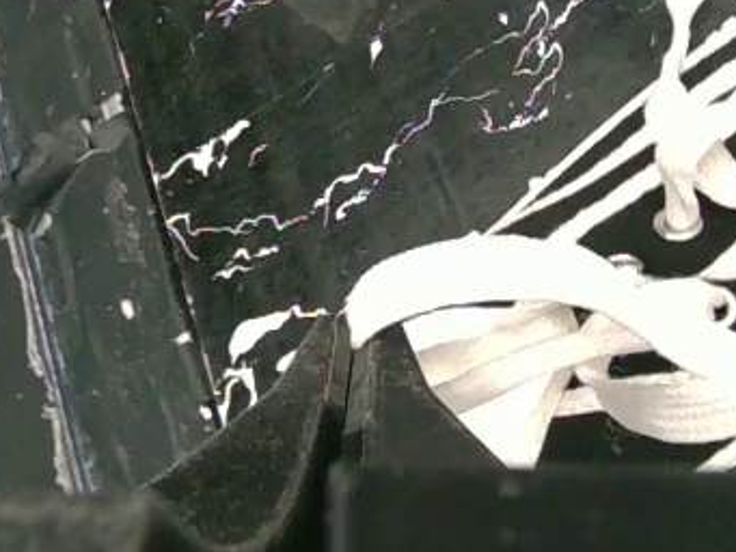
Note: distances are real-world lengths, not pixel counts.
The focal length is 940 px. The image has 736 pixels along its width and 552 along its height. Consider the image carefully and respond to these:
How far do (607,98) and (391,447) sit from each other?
180mm

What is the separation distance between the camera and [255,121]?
309 mm

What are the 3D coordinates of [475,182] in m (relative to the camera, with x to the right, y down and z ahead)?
(0.031, -0.027, 0.265)

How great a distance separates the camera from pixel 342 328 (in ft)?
0.446

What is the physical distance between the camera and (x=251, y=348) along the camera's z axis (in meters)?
0.303

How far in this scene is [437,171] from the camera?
0.272 meters

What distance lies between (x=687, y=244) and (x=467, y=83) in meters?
0.103

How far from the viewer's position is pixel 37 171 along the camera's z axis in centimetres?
35.2

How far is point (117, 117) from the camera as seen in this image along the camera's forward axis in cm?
34.5

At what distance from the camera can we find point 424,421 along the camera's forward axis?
0.097 meters

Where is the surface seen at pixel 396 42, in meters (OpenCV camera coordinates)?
(0.009, -0.071, 0.282)

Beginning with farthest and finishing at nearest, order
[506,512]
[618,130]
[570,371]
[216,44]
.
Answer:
[216,44], [618,130], [570,371], [506,512]

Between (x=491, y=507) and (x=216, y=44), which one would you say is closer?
(x=491, y=507)

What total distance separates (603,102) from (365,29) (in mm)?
81

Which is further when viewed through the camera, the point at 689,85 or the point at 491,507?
the point at 689,85

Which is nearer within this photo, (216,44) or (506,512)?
(506,512)

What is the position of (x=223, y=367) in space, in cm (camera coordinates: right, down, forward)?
(-4.6, 2.9, 30.8)

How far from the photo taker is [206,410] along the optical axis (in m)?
0.315

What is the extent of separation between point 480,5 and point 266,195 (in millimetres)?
91

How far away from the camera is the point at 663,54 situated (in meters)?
0.238

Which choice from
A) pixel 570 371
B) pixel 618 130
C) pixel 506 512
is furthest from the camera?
pixel 618 130

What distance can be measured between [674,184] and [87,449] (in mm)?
240

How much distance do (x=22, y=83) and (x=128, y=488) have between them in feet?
0.546
